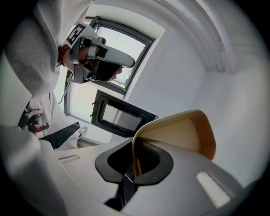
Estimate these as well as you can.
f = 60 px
If you measured straight from the tan food container at x=181, y=131 to the dark microwave at x=122, y=118 with a ruler, what would you get? No need to be exact.
=> Approx. 30 centimeters
If you measured straight from the point at x=130, y=85 to the point at x=107, y=54 with a ruler, what would you get? No need to be exact.
=> Approx. 72 centimeters
If you measured straight from the point at x=177, y=138 to the point at x=138, y=55 with a ruler, what would you get? No need to be exact.
=> Approx. 103 centimeters
If you measured straight from the point at x=93, y=73 to the point at x=166, y=68 with a ruler, what would you get? No need to be exact.
=> Approx. 68 centimeters
Please tell me whether the tan food container at x=181, y=131 or the dark microwave at x=122, y=118 is farther from the camera.
=> The dark microwave
